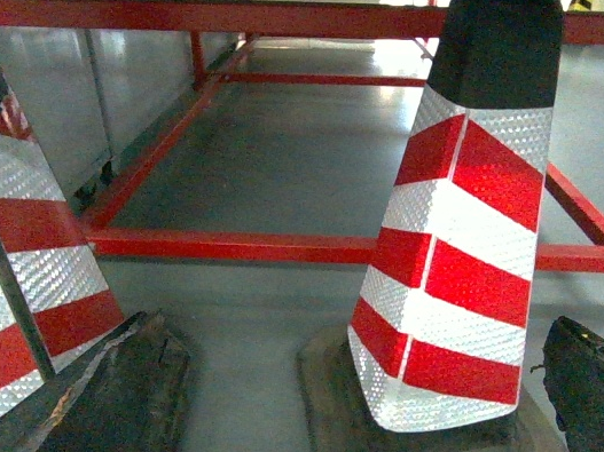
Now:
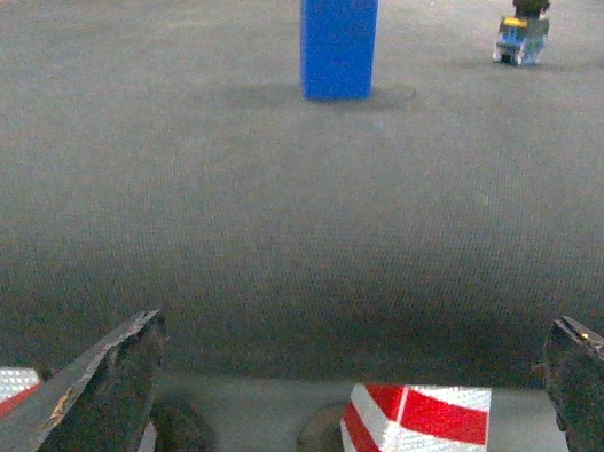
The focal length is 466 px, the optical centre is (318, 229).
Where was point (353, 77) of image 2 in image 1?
out of view
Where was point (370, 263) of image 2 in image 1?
out of view
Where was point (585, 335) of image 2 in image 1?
on the gripper
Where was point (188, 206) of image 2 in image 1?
out of view
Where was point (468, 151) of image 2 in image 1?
out of view
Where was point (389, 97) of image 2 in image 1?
out of view
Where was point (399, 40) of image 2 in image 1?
out of view
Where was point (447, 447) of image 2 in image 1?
[481, 326]
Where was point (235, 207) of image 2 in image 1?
out of view
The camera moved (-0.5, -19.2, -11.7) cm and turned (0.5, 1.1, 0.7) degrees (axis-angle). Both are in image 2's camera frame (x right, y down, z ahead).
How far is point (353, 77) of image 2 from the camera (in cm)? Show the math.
Same point in image 1: out of view, so can't triangulate
Estimated depth ~ 31.8 cm
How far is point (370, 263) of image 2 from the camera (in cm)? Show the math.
Same point in image 1: out of view, so can't triangulate
Estimated depth ~ 18.2 cm
